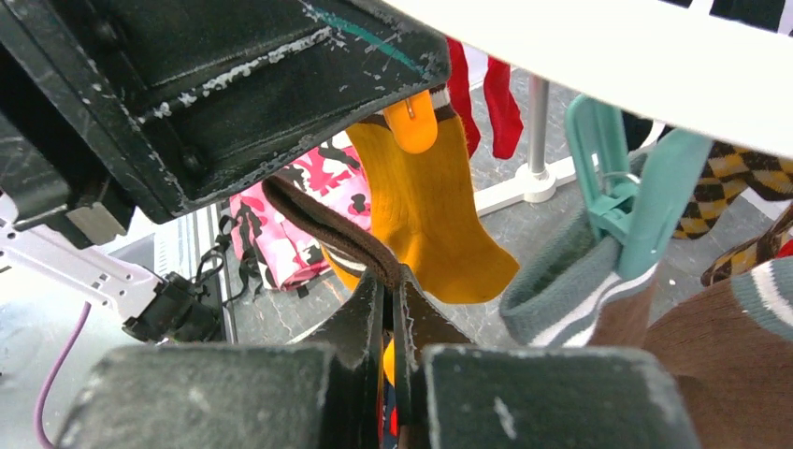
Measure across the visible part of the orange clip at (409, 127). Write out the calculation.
Physical size ~ 1.4 cm
Endpoints: (394, 134), (435, 116)
Size in the image = sqrt((435 - 394)**2 + (134 - 116)**2) = 45 px
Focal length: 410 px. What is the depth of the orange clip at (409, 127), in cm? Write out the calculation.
Distance from the camera = focal length * physical size / size in the image = 410 * 1.4 / 45 = 12.8 cm
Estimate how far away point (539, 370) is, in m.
0.03
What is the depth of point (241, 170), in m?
0.10
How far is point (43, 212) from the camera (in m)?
0.08
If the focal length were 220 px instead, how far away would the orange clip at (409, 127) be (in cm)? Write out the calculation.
Distance from the camera = focal length * physical size / size in the image = 220 * 1.4 / 45 = 6.8 cm
